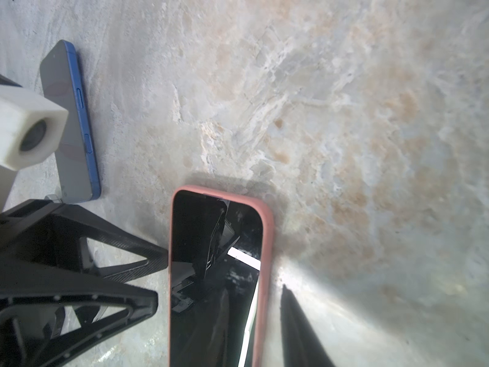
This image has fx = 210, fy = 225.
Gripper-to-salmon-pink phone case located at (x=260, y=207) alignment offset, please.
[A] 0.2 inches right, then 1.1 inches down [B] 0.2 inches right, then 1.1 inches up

B

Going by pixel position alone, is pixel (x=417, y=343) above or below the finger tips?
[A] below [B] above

A

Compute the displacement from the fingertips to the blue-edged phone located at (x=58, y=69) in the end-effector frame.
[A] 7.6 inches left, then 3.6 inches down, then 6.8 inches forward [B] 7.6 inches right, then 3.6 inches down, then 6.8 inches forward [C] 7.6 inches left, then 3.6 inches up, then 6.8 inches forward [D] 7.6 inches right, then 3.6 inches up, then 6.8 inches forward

C

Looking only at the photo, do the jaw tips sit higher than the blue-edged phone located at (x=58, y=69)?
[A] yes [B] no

B

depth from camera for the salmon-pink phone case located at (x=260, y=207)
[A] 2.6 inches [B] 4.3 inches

B

